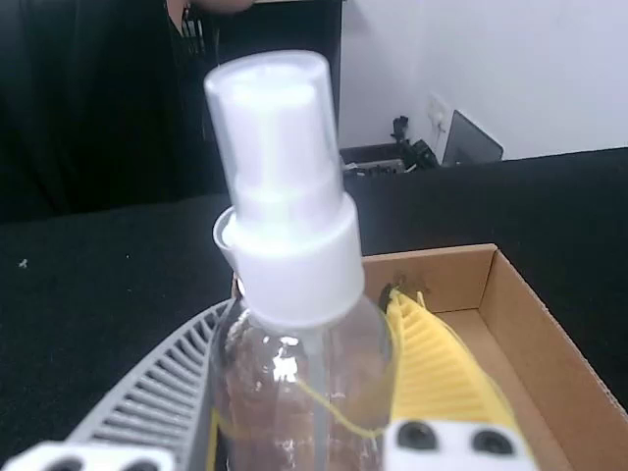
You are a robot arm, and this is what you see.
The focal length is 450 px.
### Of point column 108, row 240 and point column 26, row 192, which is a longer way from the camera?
point column 26, row 192

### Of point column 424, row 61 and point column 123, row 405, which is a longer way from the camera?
point column 424, row 61

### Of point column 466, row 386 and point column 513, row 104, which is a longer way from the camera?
point column 513, row 104

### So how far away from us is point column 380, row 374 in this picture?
approximately 3.7 inches

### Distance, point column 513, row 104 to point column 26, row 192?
approximately 41.6 inches

